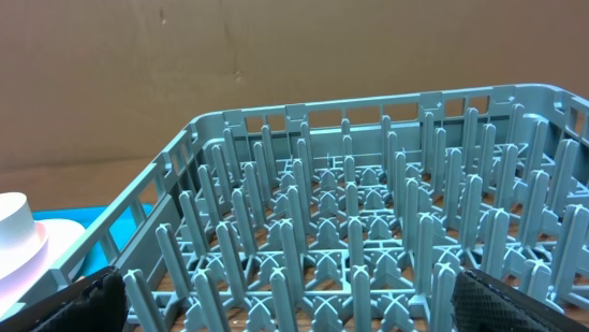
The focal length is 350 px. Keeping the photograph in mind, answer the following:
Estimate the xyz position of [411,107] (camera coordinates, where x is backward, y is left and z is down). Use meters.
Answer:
(-0.534, -0.179, -0.089)

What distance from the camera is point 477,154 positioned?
0.460 metres

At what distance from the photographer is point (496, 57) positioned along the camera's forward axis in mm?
542

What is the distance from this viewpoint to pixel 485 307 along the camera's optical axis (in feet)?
0.269

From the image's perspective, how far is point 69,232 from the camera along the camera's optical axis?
1.317 ft

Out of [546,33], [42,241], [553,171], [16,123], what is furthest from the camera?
[16,123]

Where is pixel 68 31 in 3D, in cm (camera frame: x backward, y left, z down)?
(-56.5, 37.7, -22.4)

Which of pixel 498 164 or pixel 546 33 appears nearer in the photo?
pixel 498 164

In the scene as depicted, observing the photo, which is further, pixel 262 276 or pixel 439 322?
pixel 262 276

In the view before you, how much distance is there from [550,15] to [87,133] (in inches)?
31.39

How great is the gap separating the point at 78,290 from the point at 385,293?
257 mm

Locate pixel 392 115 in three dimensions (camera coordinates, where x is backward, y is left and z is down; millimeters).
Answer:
(-548, -153, -80)

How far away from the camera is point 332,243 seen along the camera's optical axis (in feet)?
1.207

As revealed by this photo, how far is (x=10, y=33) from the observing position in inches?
22.53

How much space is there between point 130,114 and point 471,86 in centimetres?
58.8

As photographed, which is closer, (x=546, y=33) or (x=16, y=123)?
(x=546, y=33)

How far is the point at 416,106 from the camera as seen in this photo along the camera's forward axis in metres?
0.490

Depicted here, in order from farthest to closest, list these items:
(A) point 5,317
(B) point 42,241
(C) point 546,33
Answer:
(C) point 546,33 → (B) point 42,241 → (A) point 5,317

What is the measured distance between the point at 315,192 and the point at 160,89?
34.0 centimetres

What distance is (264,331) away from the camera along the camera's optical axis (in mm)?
288

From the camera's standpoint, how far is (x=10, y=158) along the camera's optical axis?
0.679 meters

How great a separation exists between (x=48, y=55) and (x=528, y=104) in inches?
29.56

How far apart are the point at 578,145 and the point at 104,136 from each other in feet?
2.359
